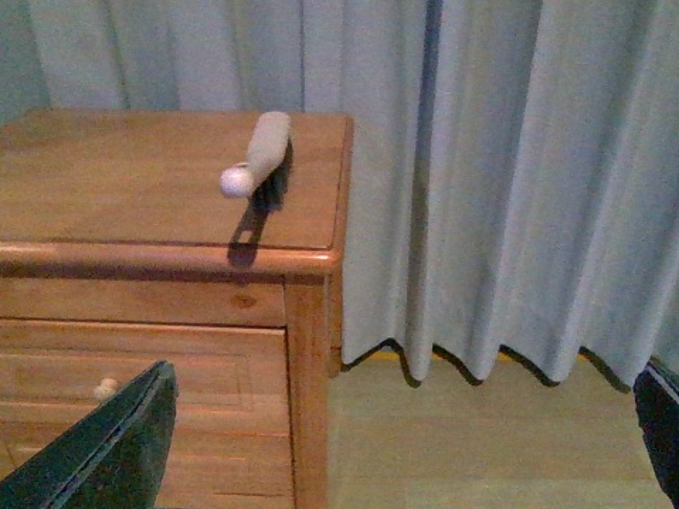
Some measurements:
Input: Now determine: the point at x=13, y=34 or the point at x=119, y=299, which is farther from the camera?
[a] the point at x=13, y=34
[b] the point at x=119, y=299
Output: a
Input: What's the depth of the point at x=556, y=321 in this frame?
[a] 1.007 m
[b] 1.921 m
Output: a
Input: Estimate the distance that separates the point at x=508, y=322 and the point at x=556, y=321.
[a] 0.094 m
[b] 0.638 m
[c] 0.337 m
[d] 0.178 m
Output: a
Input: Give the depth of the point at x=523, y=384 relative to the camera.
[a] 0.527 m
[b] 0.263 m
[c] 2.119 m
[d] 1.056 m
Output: d
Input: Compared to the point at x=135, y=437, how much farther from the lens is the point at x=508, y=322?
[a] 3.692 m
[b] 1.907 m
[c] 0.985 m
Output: c
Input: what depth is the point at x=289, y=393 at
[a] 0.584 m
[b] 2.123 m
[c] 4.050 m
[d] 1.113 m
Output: a
